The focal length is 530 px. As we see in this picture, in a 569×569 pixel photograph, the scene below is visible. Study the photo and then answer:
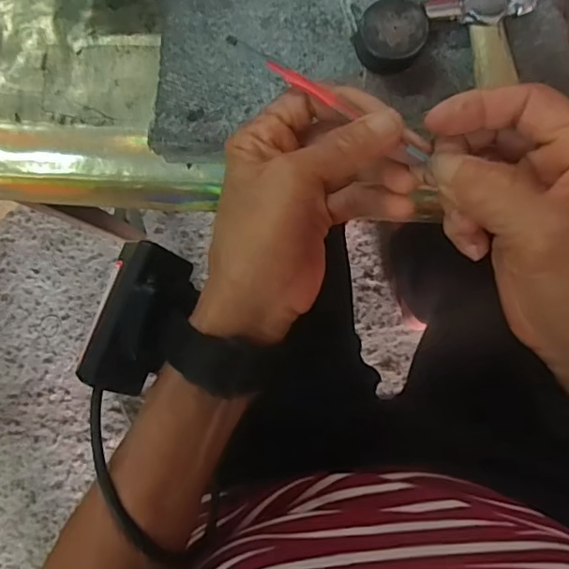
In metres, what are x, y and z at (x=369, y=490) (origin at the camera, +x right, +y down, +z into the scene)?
(0.045, 0.112, 0.316)

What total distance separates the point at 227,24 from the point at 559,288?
9.20 inches

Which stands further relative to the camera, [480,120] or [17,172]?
[17,172]

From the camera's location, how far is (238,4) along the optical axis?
0.31 m

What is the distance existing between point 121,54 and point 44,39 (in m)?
0.06

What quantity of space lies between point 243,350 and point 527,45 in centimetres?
25.0

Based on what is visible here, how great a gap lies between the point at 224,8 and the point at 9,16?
0.18 meters

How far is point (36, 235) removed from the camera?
2.888 feet

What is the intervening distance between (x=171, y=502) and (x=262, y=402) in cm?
16.1

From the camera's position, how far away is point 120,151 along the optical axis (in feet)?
1.22

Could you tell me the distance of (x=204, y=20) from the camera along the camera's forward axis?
0.31 metres

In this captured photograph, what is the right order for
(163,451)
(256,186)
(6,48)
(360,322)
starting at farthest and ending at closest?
(360,322), (6,48), (163,451), (256,186)

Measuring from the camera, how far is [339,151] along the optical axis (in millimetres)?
218

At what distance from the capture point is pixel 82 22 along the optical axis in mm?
364

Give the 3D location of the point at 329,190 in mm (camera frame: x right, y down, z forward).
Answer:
(21, -47, 266)

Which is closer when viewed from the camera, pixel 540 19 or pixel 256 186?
pixel 256 186

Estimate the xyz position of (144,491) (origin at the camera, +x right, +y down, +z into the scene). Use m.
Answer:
(-0.062, 0.090, 0.239)

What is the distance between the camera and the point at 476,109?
0.23m

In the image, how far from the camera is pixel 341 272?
17.89 inches

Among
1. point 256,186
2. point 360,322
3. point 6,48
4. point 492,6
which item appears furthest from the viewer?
point 360,322

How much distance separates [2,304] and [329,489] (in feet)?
2.50

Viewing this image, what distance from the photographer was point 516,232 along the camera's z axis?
0.20m

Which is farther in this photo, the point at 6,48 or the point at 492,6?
the point at 6,48
